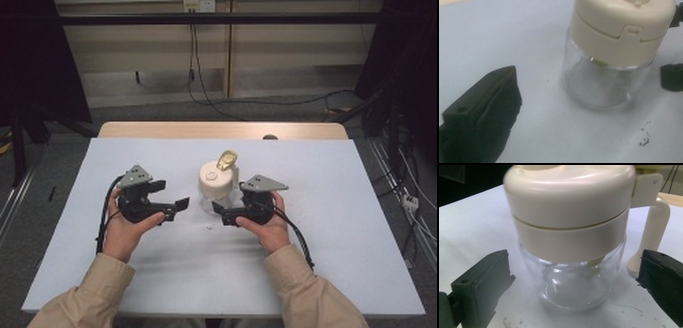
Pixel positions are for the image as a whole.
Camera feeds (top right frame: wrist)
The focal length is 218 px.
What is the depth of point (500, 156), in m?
0.175
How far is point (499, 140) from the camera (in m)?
0.075
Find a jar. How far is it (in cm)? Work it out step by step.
Location: (613, 48)
Edge pixels: (573, 5), (659, 45)
Apparent size = sqrt((659 - 573)^2 + (45 - 5)^2) = 95 px
Actual size: about 7.4 cm
Distance = focal length * actual size / apparent size = 218 * 7.4 / 95 = 17.0 cm
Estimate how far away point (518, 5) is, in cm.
33.2
